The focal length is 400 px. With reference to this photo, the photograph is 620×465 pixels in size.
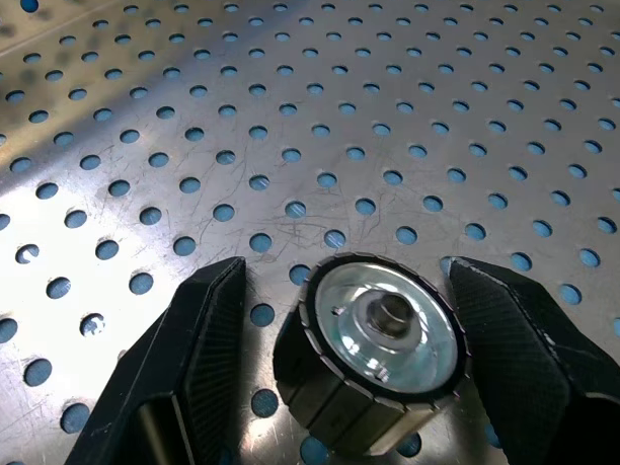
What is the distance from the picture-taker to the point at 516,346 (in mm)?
75

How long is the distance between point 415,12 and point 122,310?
0.573 ft

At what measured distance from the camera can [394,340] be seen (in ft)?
0.253

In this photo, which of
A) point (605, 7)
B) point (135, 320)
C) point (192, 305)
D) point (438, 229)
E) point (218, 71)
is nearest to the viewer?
point (192, 305)

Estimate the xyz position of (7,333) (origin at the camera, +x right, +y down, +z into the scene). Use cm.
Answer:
(-7.5, 2.5, 9.5)

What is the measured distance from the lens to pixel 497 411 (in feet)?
0.266

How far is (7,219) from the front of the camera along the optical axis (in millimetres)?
111

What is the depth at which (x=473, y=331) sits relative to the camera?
94 millimetres

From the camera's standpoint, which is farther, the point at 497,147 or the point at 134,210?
the point at 497,147

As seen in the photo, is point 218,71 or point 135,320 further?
point 218,71

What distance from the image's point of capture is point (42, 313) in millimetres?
98

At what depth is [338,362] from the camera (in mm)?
72

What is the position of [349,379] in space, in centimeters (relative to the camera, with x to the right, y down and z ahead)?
(0.7, 2.6, 7.0)

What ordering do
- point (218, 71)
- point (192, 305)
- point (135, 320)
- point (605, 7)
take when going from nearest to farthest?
point (192, 305) < point (135, 320) < point (218, 71) < point (605, 7)

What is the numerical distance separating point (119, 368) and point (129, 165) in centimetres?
7.8

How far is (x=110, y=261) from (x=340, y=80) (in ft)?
0.343

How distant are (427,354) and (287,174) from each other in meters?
0.071

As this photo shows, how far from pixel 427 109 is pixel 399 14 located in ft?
0.202

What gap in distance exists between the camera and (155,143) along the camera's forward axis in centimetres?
12.9

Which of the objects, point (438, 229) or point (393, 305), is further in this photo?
point (438, 229)

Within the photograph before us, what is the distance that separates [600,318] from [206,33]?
170 millimetres

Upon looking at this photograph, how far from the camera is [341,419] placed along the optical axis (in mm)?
76

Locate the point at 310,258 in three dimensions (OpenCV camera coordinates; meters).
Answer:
(0.000, 0.007, 0.113)
